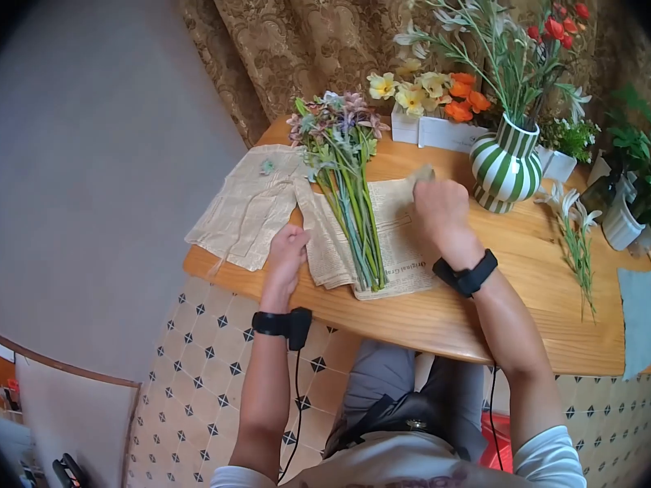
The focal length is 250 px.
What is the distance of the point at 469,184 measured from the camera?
1.600ft

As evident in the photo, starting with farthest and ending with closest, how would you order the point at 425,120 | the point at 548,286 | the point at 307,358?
1. the point at 307,358
2. the point at 425,120
3. the point at 548,286

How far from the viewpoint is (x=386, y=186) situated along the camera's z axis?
522mm

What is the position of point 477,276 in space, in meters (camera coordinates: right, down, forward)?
(0.182, 0.038, 0.260)

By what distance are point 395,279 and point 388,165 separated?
0.33 metres

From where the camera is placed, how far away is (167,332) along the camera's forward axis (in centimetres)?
139.1

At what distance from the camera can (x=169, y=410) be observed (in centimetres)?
109.7

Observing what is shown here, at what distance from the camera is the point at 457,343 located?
1.125 ft

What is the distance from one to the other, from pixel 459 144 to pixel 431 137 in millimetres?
72

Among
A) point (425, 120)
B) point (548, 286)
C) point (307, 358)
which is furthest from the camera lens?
point (307, 358)

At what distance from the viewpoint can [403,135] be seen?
1.870ft

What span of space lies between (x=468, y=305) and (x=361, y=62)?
92.4cm

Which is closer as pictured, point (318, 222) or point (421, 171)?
point (318, 222)

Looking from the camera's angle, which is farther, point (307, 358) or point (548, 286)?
point (307, 358)

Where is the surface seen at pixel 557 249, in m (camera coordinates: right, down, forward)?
(0.487, 0.007, 0.357)

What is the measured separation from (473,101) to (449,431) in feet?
2.28

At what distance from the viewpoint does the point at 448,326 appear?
14.21 inches

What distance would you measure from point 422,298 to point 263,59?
1.04 m

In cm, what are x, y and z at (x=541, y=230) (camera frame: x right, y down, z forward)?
(46.1, -3.4, 38.6)

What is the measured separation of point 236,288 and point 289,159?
354mm

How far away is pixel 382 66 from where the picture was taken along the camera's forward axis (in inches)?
29.68

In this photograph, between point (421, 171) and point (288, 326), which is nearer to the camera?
point (288, 326)

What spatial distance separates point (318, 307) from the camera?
430 millimetres
